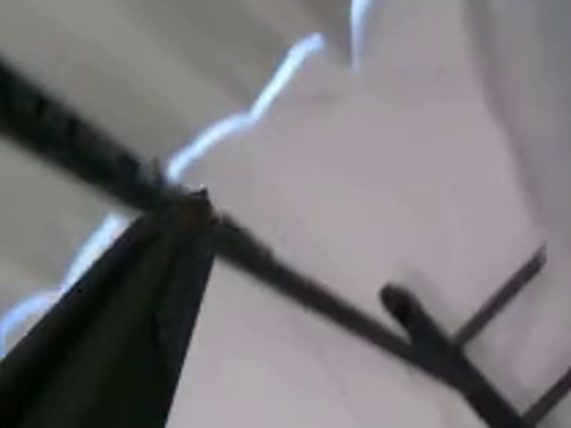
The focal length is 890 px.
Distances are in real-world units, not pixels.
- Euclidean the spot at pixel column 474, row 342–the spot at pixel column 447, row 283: 3.8 inches.
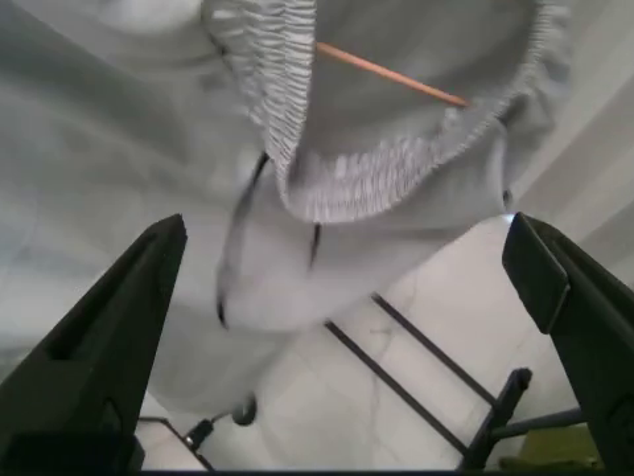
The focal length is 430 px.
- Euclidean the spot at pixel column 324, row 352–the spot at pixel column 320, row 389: 3.3 inches.
